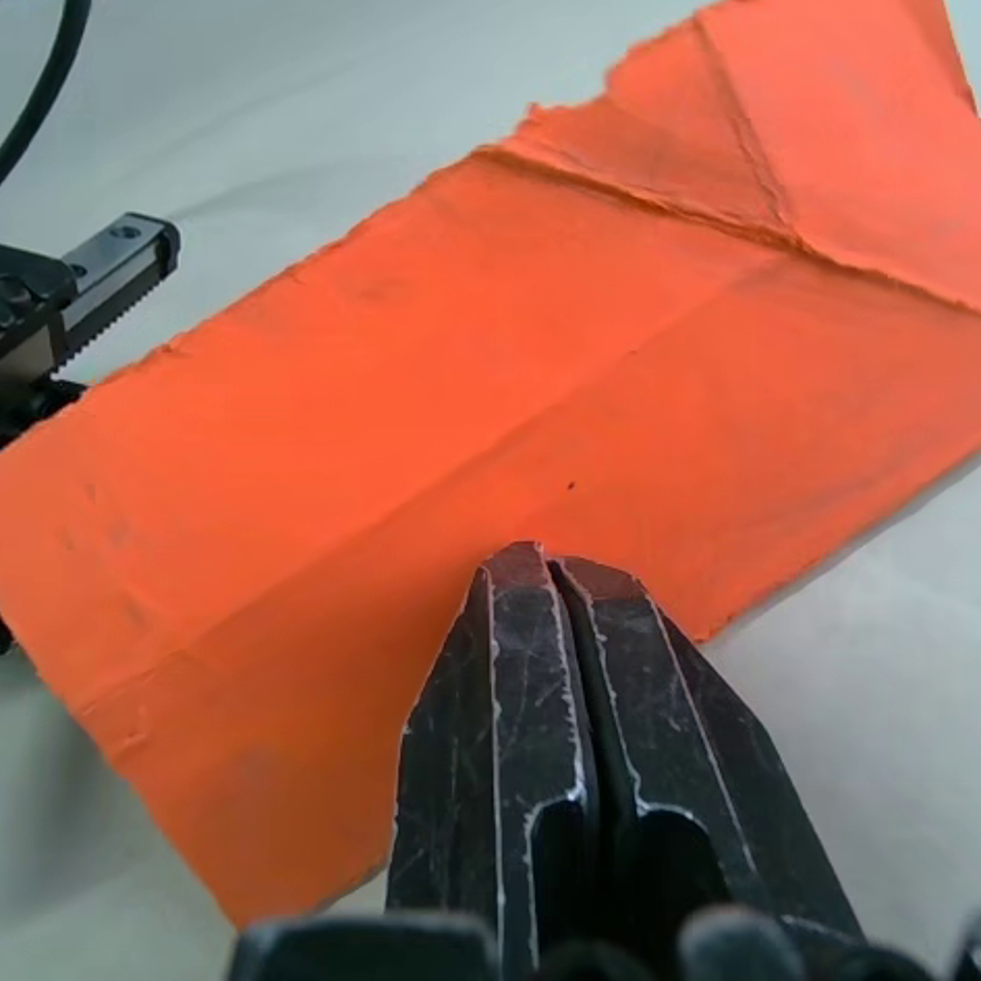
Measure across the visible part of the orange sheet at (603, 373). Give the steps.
Actual size ≈ 15.5 cm
Opposite edges: (90, 728), (976, 117)
Size in pixels = sqrt((976 - 90)^2 + (728 - 117)^2) = 1076 px
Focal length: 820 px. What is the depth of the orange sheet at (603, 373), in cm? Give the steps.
Depth = focal length * actual size / size in pixels = 820 * 15.5 / 1076 = 11.8 cm
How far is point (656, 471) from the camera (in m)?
0.113
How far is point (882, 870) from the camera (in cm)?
10.2
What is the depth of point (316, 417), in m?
0.109
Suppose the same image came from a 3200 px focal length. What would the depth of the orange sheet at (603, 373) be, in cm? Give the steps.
Depth = focal length * actual size / size in pixels = 3200 * 15.5 / 1076 = 46.1 cm
